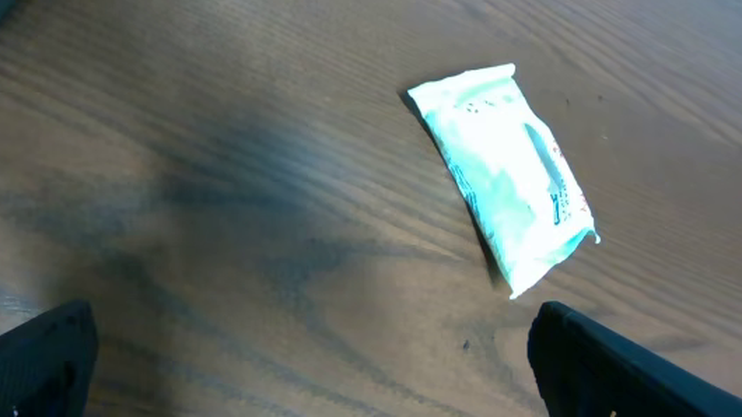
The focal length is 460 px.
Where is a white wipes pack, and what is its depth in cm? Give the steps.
Pixel: (500, 151)
Opposite edges: (461, 75), (556, 263)
Size in the image = √((556 − 461)² + (263 − 75)²) = 211 px
Real size ≈ 11.9 cm
Depth = focal length × real size / size in the image = 460 × 11.9 / 211 = 25.9 cm
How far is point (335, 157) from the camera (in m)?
0.234
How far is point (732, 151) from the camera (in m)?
0.391
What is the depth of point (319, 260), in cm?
21.2
